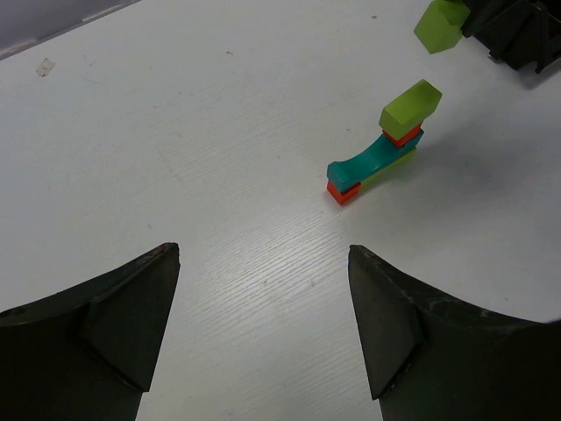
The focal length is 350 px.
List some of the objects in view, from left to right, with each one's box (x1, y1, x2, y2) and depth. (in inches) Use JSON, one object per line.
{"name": "teal curved block", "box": [327, 130, 424, 192], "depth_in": 13.2}
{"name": "red block", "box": [327, 182, 360, 205], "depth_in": 14.3}
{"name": "red block", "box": [382, 122, 423, 147], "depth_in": 13.0}

